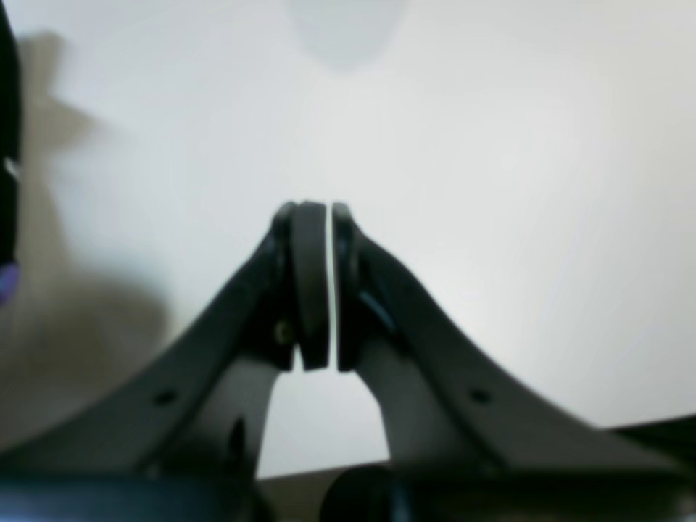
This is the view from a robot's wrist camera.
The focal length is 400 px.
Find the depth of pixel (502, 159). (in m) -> about 0.277 m
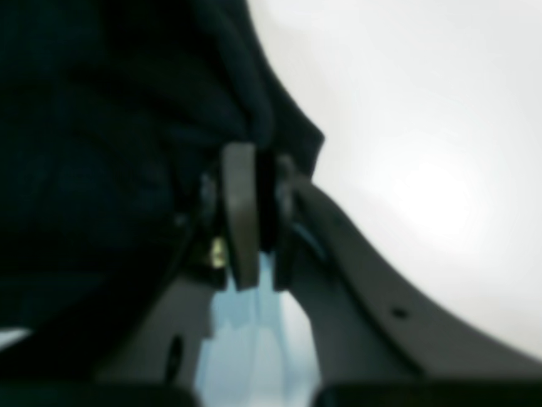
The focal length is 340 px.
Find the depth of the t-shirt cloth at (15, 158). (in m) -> about 0.134 m
